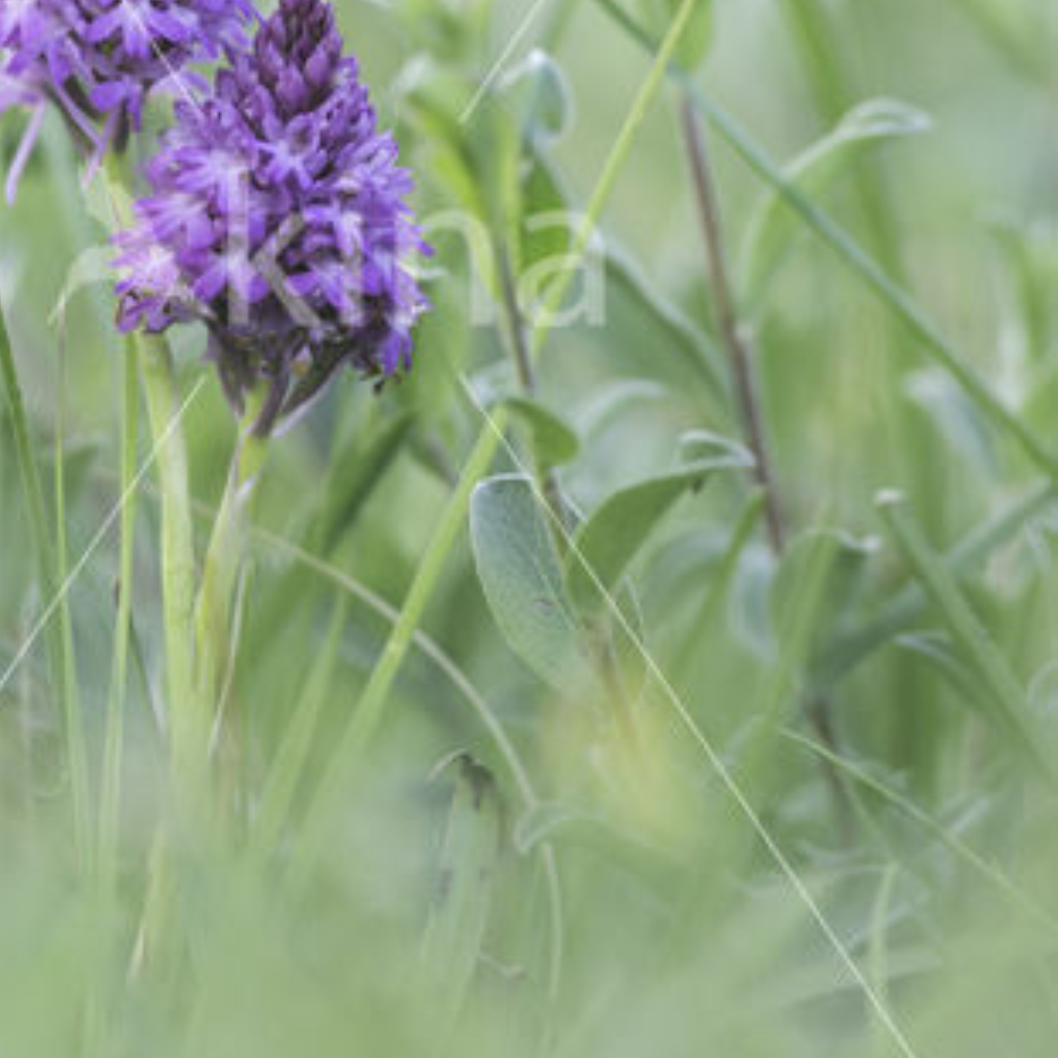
Prompt: From this vantage point, how far off is the point at (96,1012) in inches? Round it. Digits only.
Response: 15

Prompt: Camera distance of the thin brown stem at (750,396) in inches? Round it. Digits only.
Response: 19

Prompt: Depth estimate for the narrow grass blade at (35,529), please. Give it in inches. Round it. Digits only.
Response: 17

Prompt: Quick one: depth of the point at (1056,335) in inches? Round it. Digits only.
Response: 20

Prompt: I want to know how far the point at (974,835) is from the camera. Give it in inches. Round it. Digits only.
Response: 18

Prompt: I'm wondering how far the point at (96,1012) is from the narrow grass blade at (35,529). Give it in inches. Round it. Digits only.
Response: 2

Prompt: Please report the distance between the lens and the point at (341,171). Give it in inches. Round it. Digits only.
Response: 16

